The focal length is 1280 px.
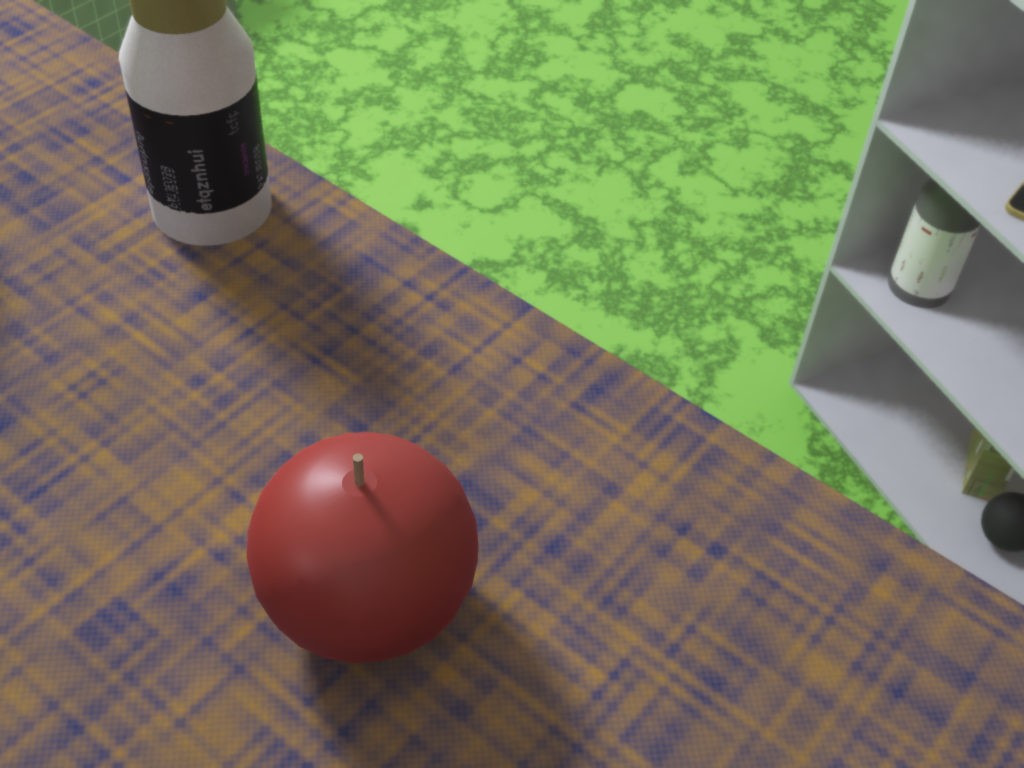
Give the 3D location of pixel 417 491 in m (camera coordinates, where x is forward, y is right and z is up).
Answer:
(0.324, -0.024, -0.027)

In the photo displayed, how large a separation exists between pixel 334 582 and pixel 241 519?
7.8cm

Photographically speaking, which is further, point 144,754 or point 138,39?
point 138,39

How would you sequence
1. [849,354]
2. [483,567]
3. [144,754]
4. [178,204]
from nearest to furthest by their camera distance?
1. [144,754]
2. [483,567]
3. [178,204]
4. [849,354]

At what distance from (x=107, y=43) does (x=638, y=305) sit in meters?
0.86

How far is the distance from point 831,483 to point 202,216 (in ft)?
3.71

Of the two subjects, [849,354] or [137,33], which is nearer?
[137,33]

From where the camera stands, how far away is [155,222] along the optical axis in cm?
46.5

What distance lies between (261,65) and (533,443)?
5.461ft

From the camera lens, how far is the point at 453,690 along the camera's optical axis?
1.139ft

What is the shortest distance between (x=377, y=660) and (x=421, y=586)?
2.8 centimetres

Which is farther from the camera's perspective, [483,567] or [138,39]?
[138,39]

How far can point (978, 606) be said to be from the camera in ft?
1.23

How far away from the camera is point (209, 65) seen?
1.343 ft

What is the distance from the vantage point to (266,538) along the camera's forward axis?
322mm

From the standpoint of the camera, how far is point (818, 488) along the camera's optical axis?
399mm

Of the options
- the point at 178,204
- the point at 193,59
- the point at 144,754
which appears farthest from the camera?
the point at 178,204

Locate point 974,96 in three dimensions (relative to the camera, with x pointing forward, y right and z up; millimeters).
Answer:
(1293, 468, 291)

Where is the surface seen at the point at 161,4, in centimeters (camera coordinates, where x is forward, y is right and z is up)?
(39.4, -10.8, 11.7)

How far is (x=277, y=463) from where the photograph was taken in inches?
15.58

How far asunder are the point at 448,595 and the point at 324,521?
38mm

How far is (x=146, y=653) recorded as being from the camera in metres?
0.35

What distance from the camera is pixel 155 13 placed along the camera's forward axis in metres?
0.40
